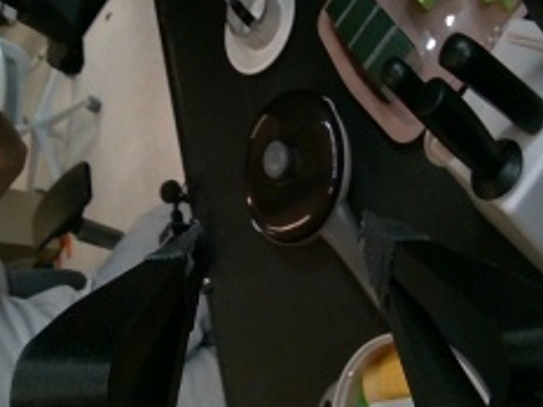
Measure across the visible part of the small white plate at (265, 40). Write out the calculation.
True size: about 7.6 cm
Edge pixels: (225, 21), (293, 21)
Size in the image = 293 - 225 = 68 px
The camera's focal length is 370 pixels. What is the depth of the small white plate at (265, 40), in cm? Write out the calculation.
Distance = focal length * true size / size in the image = 370 * 7.6 / 68 = 41.4 cm
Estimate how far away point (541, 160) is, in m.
0.16
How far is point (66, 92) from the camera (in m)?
2.04
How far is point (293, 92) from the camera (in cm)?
35.9
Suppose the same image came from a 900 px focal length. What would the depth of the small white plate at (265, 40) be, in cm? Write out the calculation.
Distance = focal length * true size / size in the image = 900 * 7.6 / 68 = 100.6 cm
